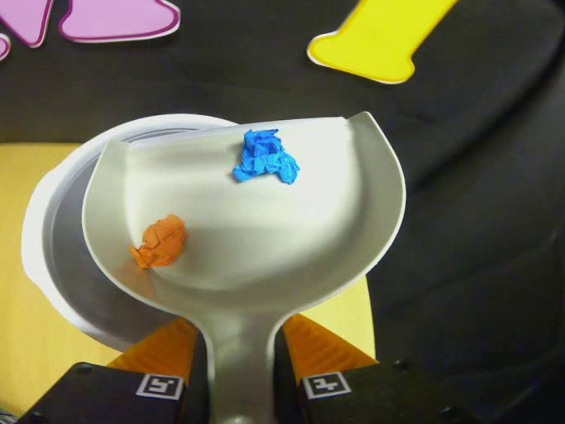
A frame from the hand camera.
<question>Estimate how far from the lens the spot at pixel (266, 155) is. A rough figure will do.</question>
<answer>Roughly 168 mm</answer>
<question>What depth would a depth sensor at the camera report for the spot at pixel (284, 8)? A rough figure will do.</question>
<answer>Roughly 185 mm</answer>
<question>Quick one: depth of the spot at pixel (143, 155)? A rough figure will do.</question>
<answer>Roughly 171 mm</answer>
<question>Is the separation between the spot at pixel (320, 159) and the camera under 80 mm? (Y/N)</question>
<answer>N</answer>
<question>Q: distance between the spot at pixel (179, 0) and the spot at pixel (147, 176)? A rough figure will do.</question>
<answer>Roughly 199 mm</answer>
